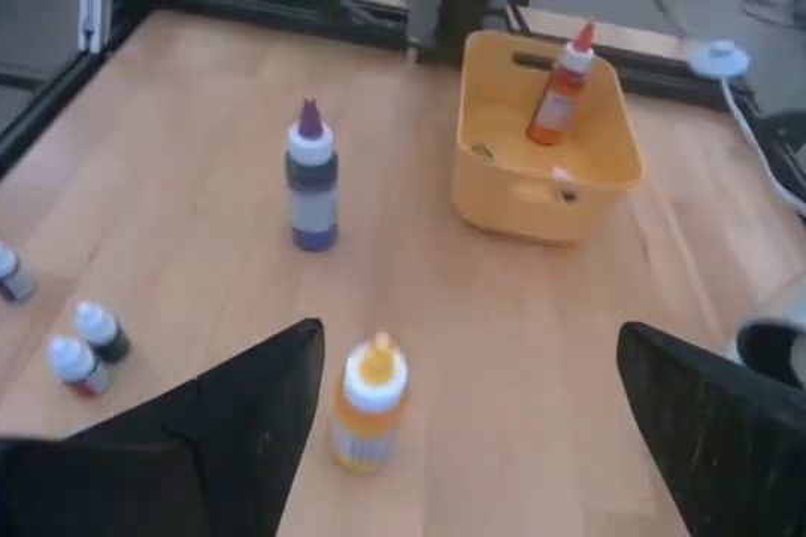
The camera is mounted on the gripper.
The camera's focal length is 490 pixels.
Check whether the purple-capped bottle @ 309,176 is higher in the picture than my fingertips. Yes.
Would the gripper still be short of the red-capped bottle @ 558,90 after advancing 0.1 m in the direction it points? yes
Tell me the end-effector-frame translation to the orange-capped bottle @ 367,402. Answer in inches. Go 1.3 in to the left, 2.7 in down and 3.0 in forward.
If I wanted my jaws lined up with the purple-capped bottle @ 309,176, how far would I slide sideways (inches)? Estimate: 3.2 in to the left.
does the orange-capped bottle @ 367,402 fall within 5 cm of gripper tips no
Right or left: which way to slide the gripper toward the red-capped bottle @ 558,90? Right, judging by the image.
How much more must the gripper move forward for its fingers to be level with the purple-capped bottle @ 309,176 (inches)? 8.3 in from the fingertips.
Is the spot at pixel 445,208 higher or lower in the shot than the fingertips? In the shot, the spot at pixel 445,208 appears higher than the fingertips.
